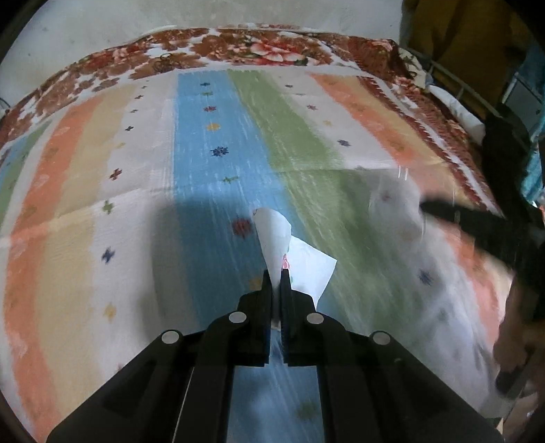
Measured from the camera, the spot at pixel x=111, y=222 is 18.2 centimeters away.
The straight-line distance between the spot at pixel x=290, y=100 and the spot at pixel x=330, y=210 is 26.6 centimeters.
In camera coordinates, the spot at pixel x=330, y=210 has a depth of 23.2 centimeters.
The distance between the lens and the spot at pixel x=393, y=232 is 23.2 centimeters.
